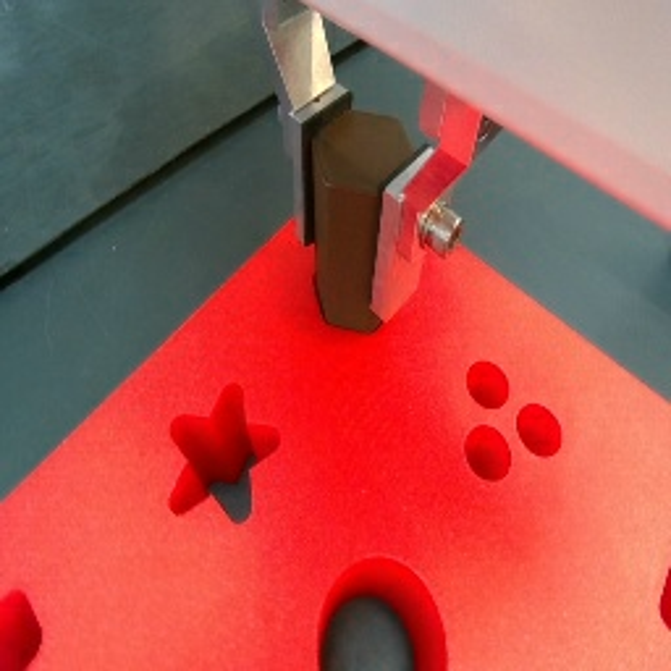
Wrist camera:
Need depth of the red block at column 538, row 564 from the camera. No need to be exact. approx. 119 mm
In terms of distance to the camera, which is greater: point column 494, row 224 or point column 465, row 562? point column 494, row 224
How far back from the lens is point column 226, row 161? No need to be exact. approx. 279 mm
What's the spatial distance between point column 465, row 40 and the red block at column 538, row 564? No need to be exact. approx. 108 mm
Who's closer to the camera, point column 132, row 580 or point column 465, row 40? point column 465, row 40
